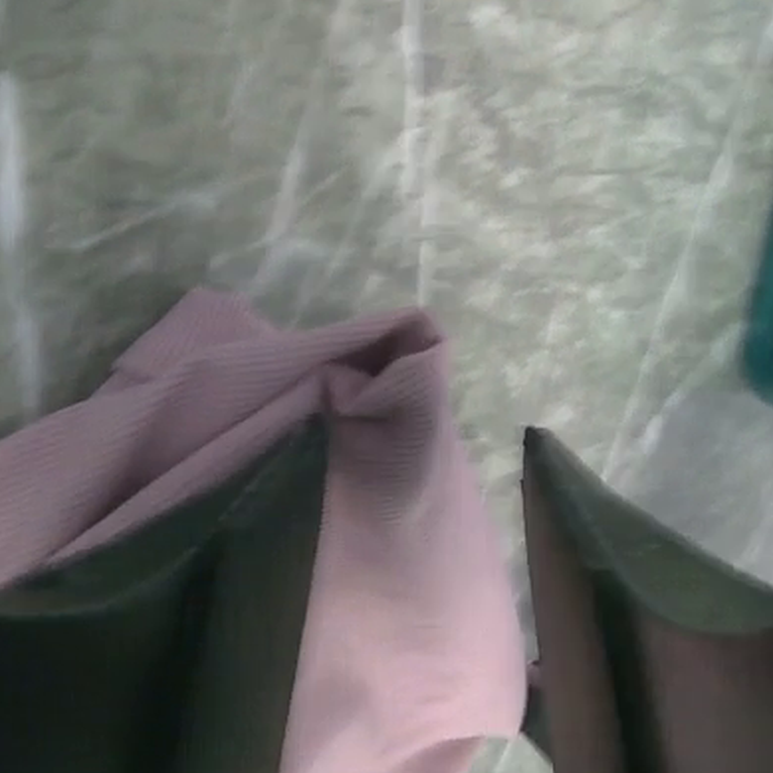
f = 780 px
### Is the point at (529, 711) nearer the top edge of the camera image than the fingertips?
No

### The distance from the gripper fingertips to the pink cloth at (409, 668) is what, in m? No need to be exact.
About 0.09 m

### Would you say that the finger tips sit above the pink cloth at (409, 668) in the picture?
Yes

